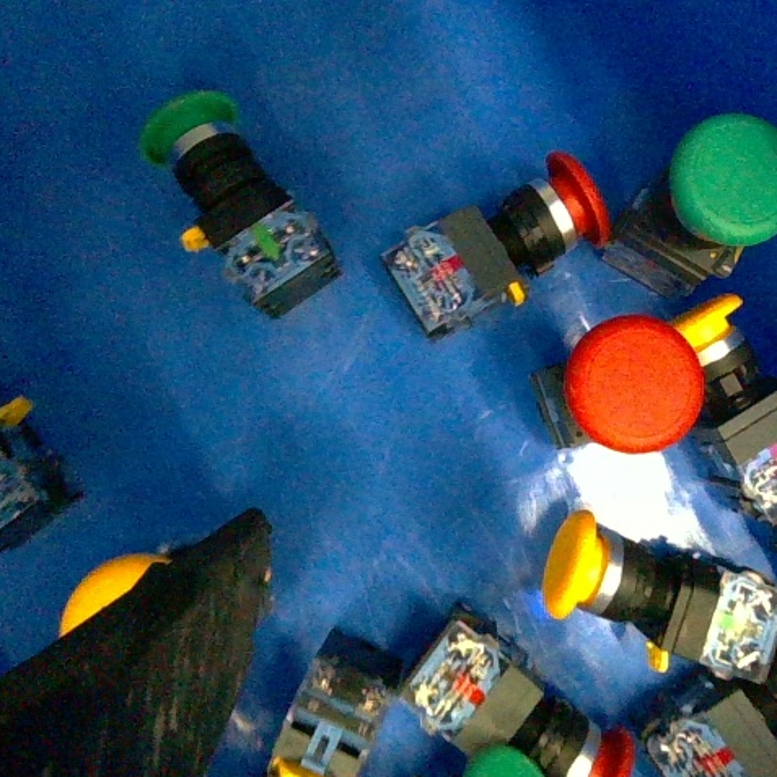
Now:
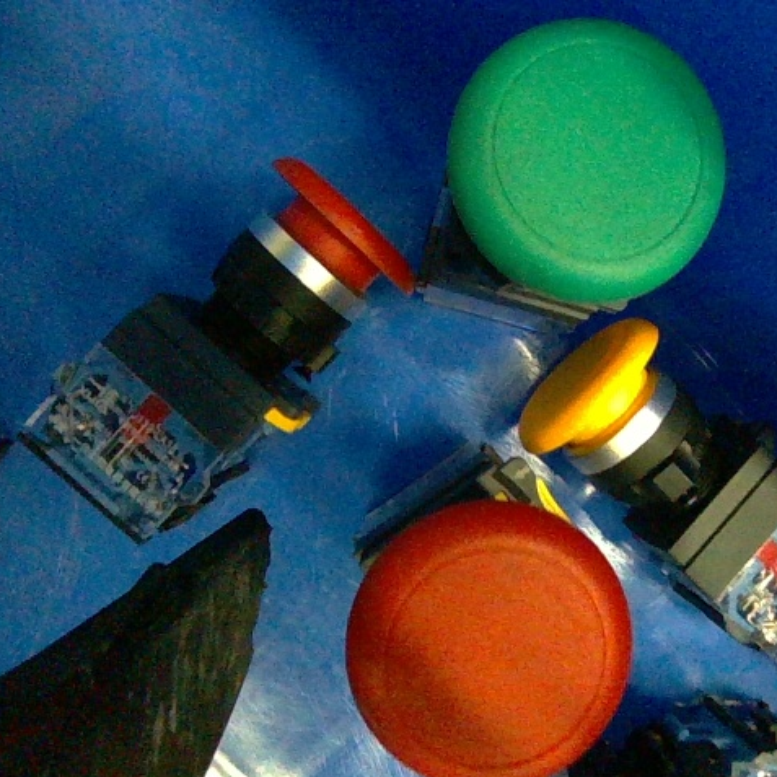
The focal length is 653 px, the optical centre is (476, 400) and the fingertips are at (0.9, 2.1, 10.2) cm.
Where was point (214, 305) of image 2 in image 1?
[499, 219]
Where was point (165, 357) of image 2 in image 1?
[468, 237]
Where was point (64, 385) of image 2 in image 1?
[410, 237]
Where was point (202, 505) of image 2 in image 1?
[449, 335]
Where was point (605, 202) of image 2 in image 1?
[741, 196]
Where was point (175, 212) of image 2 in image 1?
[472, 171]
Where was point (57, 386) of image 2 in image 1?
[406, 237]
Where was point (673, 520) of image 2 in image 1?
[725, 411]
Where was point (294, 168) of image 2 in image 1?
[564, 156]
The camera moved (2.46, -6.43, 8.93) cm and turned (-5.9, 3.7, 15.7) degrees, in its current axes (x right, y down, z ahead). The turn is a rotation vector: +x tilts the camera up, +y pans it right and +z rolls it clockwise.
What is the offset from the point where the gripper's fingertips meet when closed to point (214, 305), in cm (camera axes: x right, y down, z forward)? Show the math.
Match in image 1: (499, 219)
Lens distortion: small
Without the rotation = (499, 219) rotated by (5.9, -3.7, -15.7) degrees = (396, 151)
Parallax in x = 396 - 214 = 182 px
Pixels from centre = 396 - 476 = -80 px
Depth = (focal length × move right - pixels from centre × move ahead) / parallax = (653 × 2.46 - (-80) × 8.93) / 182 = (1606.38 - (-714.4)) / 182 = 2320.78 / 182 = 12.8 cm
Right of the camera = (x - centre x) × depth / focal length = (214 - 476) × 12.8 / 653 = -5.1 cm
Down from the camera = (y - centre y) × depth / focal length = (305 - 400) × 12.8 / 653 = -1.9 cm
From the fingertips = (right, down, depth) - fingertips = (-5.1, -1.9, 12.8) - (0.9, 2.1, 10.2) = (-6.0, -4.0, 2.6) cm
Between the fingers? no
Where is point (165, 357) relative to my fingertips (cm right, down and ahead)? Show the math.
Match in image 1: (468, 237)
Lens distortion: small
Without the rotation = (468, 237) rotated by (5.9, -3.7, -15.7) degrees = (370, 178)
Parallax in x = 370 - 165 = 205 px
Pixels from centre = 370 - 476 = -106 px
Depth = (focal length × move right - pixels from centre × move ahead) / parallax = (653 × 2.46 - (-106) × 8.93) / 205 = (1606.38 - (-946.58)) / 205 = 2552.96 / 205 = 12.5 cm
Right of the camera = (x - centre x) × depth / focal length = (165 - 476) × 12.5 / 653 = -6.0 cm
Down from the camera = (y - centre y) × depth / focal length = (357 - 400) × 12.5 / 653 = -0.8 cm
From the fingertips = (right, down, depth) - fingertips = (-6.0, -0.8, 12.5) - (0.9, 2.1, 10.2) = (-6.9, -2.9, 2.3) cm
Between the fingers? no
